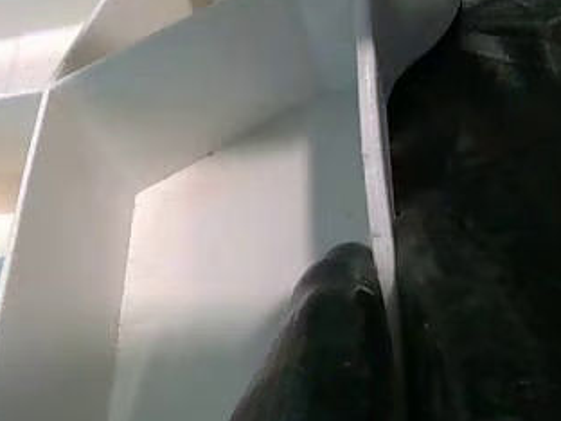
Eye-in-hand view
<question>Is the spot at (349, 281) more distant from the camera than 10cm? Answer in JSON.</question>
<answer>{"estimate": false}</answer>
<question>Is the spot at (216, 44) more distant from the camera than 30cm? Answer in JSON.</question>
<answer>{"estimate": false}</answer>
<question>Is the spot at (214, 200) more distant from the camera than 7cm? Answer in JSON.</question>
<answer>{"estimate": true}</answer>
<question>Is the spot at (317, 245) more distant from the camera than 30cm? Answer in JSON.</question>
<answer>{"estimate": false}</answer>
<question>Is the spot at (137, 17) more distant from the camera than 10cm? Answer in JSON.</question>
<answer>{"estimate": true}</answer>
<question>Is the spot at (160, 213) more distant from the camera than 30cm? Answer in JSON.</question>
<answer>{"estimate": false}</answer>
